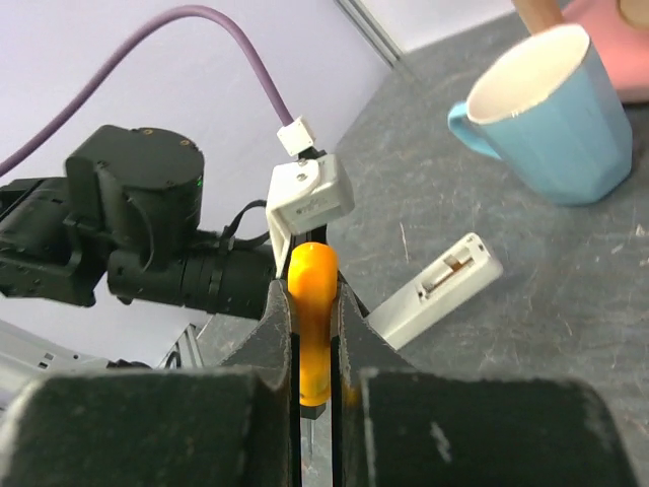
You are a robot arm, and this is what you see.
Query: Let me check the distance from pixel (213,62) to pixel (304,57). Report lengths in millimetres. Format: JSON
Result: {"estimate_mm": 186}
Query: Distance from camera to pixel (572,106): does it exceed 110 millimetres? Format: JSON
Result: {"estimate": true}
Query: i need the depth for pixel (304,57)
Report lengths in millimetres. Format: JSON
Result: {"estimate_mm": 802}
Query: How far away from the viewer does pixel (213,62) sit (millimetres)? Format: JSON
Result: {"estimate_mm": 732}
Query: Estimate how far from the lens pixel (173,384) is. Report lengths in millimetres. Format: JSON
Result: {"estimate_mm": 34}
Query: what is distance between pixel (601,129) and pixel (173,384)
Report lengths in millimetres. Format: JSON
Result: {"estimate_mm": 302}
Query: What is the true 3D distance from pixel (334,79) to pixel (572,106) (millimetres)? Format: JSON
Result: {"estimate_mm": 667}
